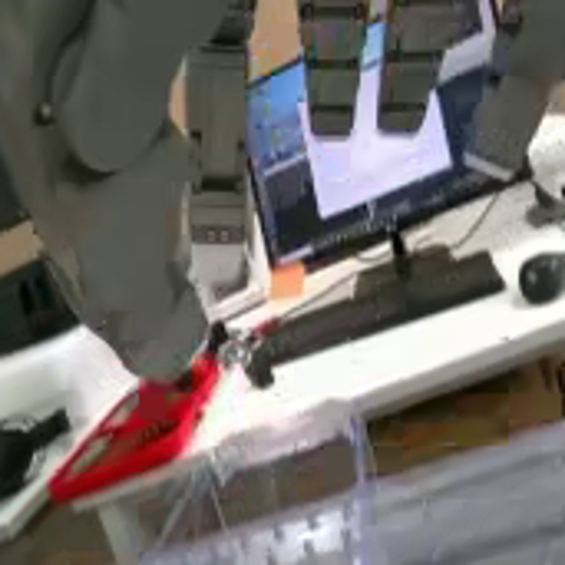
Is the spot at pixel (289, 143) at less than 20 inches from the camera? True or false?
False
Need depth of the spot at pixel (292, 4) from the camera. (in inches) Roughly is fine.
Approximately 100 inches
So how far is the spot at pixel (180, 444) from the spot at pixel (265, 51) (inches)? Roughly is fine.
Approximately 90 inches
